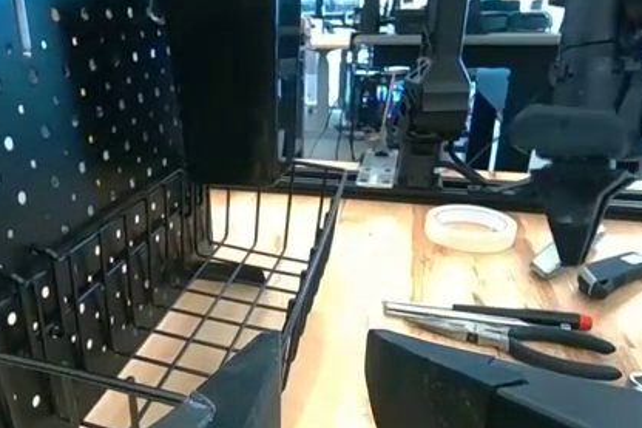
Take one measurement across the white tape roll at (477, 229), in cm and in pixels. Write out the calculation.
Real size ≈ 10.1 cm
Edges: (424, 223), (516, 234)
Size in the image = √((516 − 424)² + (234 − 223)²) = 93 px
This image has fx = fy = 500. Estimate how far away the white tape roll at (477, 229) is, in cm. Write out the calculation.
Depth = focal length × real size / size in the image = 500 × 10.1 / 93 = 54.3 cm
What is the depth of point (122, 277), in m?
0.327
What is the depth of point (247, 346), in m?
0.094
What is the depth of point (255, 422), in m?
0.067
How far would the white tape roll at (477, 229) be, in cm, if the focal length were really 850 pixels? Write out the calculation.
Depth = focal length × real size / size in the image = 850 × 10.1 / 93 = 92.3 cm
